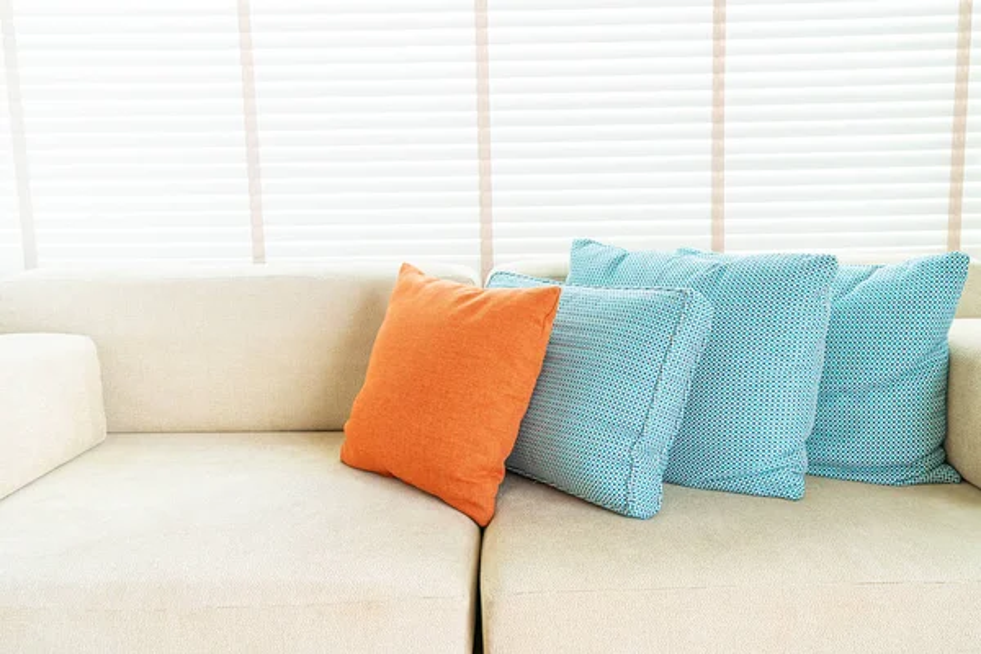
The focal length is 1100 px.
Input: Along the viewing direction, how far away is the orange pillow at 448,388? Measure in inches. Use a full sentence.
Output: The orange pillow at 448,388 has a depth from the camera of 78.5 inches.
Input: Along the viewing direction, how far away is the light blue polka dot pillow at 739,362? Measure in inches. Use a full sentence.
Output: The light blue polka dot pillow at 739,362 has a depth from the camera of 78.7 inches.
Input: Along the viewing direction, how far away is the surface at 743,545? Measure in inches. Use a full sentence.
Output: The surface at 743,545 has a depth from the camera of 70.7 inches.
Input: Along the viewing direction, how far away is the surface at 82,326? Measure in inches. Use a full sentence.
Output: The surface at 82,326 has a depth from the camera of 97.4 inches.
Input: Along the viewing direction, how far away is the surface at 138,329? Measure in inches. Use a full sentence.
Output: The surface at 138,329 has a depth from the camera of 97.2 inches.
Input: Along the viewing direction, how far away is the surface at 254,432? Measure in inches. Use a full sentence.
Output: The surface at 254,432 has a depth from the camera of 97.5 inches.
